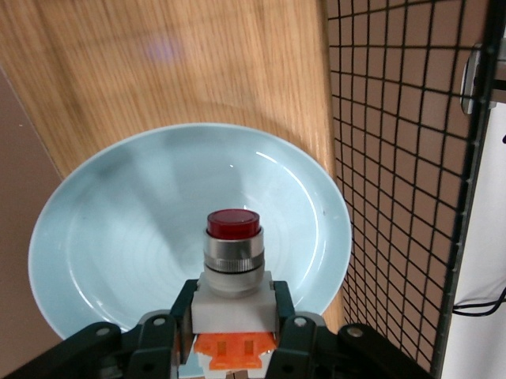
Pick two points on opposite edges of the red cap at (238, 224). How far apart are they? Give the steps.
True size ≈ 2.2 cm
Opposite edges: (207, 224), (259, 224)
Size in pixels = 259 - 207 = 52 px
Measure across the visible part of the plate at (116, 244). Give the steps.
True size ≈ 16.8 cm
Opposite edges: (31, 239), (346, 210)
Size in pixels = √((346 - 31)² + (239 - 210)²) = 316 px
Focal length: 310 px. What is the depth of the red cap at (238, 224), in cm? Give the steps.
Depth = focal length × true size / size in pixels = 310 × 2.2 / 52 = 13.1 cm
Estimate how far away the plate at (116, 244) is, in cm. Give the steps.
Depth = focal length × true size / size in pixels = 310 × 16.8 / 316 = 16.5 cm
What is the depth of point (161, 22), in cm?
13.8
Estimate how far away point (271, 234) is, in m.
0.200
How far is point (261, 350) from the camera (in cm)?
13.2
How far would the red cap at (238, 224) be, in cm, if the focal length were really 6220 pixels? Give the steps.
Depth = focal length × true size / size in pixels = 6220 × 2.2 / 52 = 263.2 cm
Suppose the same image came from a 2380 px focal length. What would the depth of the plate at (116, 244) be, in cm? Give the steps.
Depth = focal length × true size / size in pixels = 2380 × 16.8 / 316 = 126.5 cm
